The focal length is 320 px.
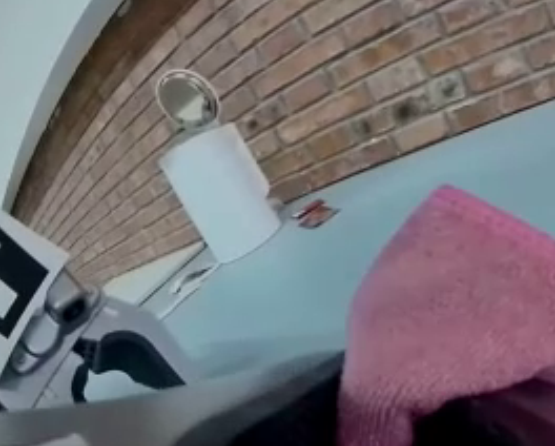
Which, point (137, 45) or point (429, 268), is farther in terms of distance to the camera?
point (137, 45)

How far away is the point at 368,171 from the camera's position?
2.082 feet

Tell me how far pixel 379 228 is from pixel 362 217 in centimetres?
6.4

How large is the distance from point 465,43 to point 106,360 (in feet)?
2.118

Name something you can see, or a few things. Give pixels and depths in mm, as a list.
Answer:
- pink cloth (474,301): 74 mm

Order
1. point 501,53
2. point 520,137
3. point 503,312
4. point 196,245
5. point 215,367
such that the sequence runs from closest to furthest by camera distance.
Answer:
point 503,312
point 215,367
point 520,137
point 501,53
point 196,245

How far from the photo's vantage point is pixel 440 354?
68mm

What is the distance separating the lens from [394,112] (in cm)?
56.0

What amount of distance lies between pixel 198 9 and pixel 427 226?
2.636 ft

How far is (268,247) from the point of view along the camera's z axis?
55.0cm

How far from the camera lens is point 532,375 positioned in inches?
2.26

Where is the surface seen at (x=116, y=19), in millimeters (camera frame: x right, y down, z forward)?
(-496, -555, 825)

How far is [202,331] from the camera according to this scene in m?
0.398

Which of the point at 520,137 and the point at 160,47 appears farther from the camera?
the point at 160,47

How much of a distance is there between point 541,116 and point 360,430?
524mm

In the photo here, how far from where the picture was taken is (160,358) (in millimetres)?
237

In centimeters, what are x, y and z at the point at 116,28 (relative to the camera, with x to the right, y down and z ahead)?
(-49.7, -53.6, 83.8)

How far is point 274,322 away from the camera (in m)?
0.317
